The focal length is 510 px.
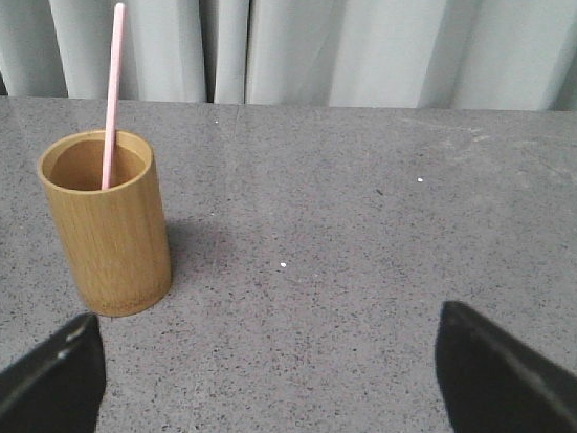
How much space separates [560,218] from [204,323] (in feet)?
1.230

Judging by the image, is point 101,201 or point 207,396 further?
point 207,396

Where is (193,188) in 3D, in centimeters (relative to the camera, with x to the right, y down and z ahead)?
(-10.2, -3.0, 55.0)

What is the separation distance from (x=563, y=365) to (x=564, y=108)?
0.472 meters

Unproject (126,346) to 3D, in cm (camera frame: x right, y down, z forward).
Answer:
(-12.5, 10.0, 39.5)

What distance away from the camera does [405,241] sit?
503 millimetres

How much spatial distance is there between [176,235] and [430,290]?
23.8cm

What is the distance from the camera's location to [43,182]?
338mm

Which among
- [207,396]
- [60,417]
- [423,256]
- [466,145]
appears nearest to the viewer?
[60,417]

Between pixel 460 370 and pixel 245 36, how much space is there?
23.83 inches

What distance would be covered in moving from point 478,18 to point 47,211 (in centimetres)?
56.3

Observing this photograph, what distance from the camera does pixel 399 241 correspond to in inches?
19.78

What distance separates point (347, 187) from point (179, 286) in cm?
22.0

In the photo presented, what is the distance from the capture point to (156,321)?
41.3 centimetres

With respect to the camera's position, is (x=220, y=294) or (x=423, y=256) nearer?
(x=220, y=294)

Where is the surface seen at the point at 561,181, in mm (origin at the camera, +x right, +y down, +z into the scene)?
(302, -39, 589)

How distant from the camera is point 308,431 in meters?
0.354

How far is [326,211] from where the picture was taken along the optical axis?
0.532 meters

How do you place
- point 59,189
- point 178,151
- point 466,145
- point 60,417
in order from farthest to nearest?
1. point 466,145
2. point 178,151
3. point 59,189
4. point 60,417

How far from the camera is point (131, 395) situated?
36.5cm

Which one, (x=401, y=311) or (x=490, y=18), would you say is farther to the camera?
(x=490, y=18)

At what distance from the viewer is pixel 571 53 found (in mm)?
676

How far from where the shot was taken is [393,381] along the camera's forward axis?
1.268 ft
